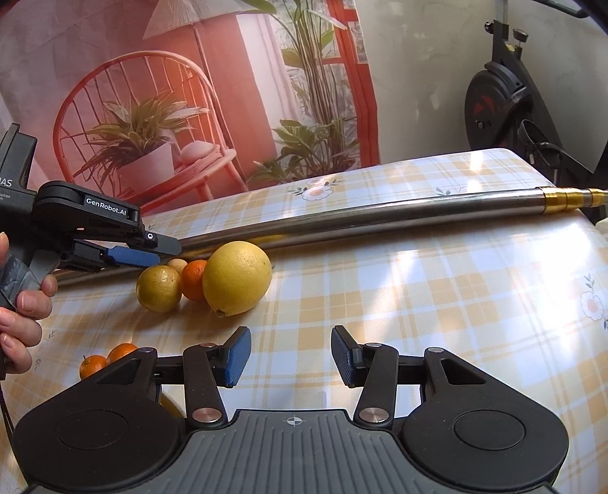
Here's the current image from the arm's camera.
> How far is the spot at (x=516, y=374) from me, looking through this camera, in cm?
13.3 cm
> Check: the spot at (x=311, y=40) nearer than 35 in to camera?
Yes
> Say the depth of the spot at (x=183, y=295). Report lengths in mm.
274 mm
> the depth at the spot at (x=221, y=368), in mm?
92 mm
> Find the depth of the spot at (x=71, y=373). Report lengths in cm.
22.9 cm
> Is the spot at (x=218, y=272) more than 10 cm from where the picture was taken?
Yes
